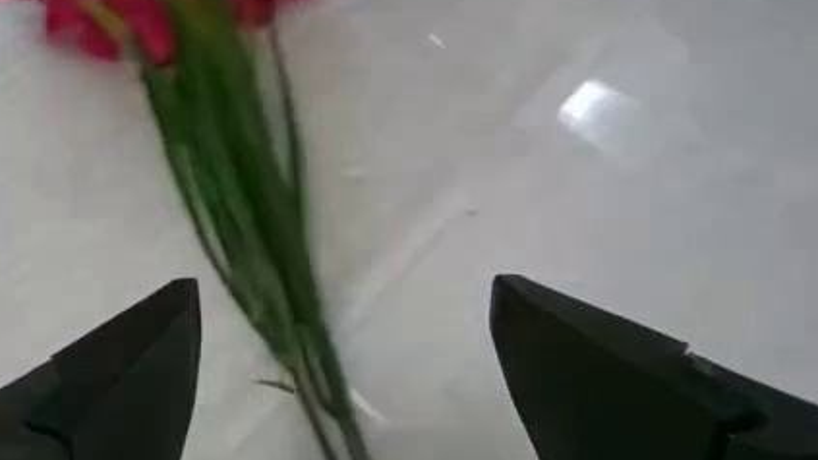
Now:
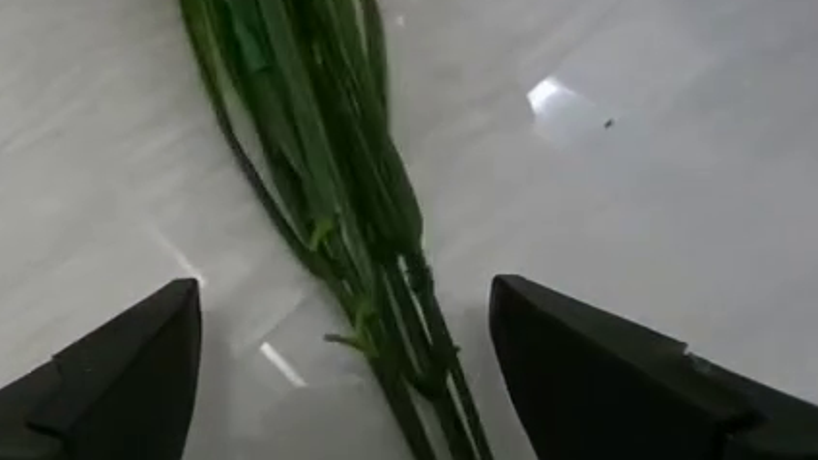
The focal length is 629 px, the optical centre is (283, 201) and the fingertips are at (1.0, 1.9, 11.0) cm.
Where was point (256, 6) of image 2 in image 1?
[210, 156]
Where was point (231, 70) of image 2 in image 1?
[203, 200]
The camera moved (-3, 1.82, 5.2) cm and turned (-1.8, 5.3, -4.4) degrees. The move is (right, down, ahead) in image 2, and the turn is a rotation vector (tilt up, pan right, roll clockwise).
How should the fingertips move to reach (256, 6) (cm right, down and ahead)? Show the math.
In image 1: (210, 156)
Lens distortion: small
Corrected for the turn = (210, 156) rotated by (1.8, -5.3, 4.4) degrees = (155, 127)
Disparity in y = 127 - 6 = 121 px
Pixels from centre = 127 - 201 = -74 px
Depth = (focal length * move down - pixels from centre * move ahead) / disparity = (629 * 1.82 - (-74) * 5.2) / 121 = (1144.78 - (-384.8)) / 121 = 1529.58 / 121 = 12.6 cm
Right of the camera = (x - centre x) * depth / focal length = (256 - 283) * 12.6 / 629 = -0.5 cm
Down from the camera = (y - centre y) * depth / focal length = (6 - 201) * 12.6 / 629 = -3.9 cm
Offset = (right, down, depth) - fingertips = (-0.5, -3.9, 12.6) - (1.0, 1.9, 11.0) = (-1.5, -5.8, 1.6) cm
Between the fingers? no
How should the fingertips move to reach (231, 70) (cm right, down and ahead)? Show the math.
In image 1: (203, 200)
Lens distortion: small
Corrected for the turn = (203, 200) rotated by (1.8, -5.3, 4.4) degrees = (144, 172)
Disparity in y = 172 - 70 = 102 px
Pixels from centre = 172 - 201 = -29 px
Depth = (focal length * move down - pixels from centre * move ahead) / disparity = (629 * 1.82 - (-29) * 5.2) / 102 = (1144.78 - (-150.8)) / 102 = 1295.58 / 102 = 12.7 cm
Right of the camera = (x - centre x) * depth / focal length = (231 - 283) * 12.7 / 629 = -1.0 cm
Down from the camera = (y - centre y) * depth / focal length = (70 - 201) * 12.7 / 629 = -2.6 cm
Offset = (right, down, depth) - fingertips = (-1.0, -2.6, 12.7) - (1.0, 1.9, 11.0) = (-2.0, -4.5, 1.7) cm
Between the fingers? no
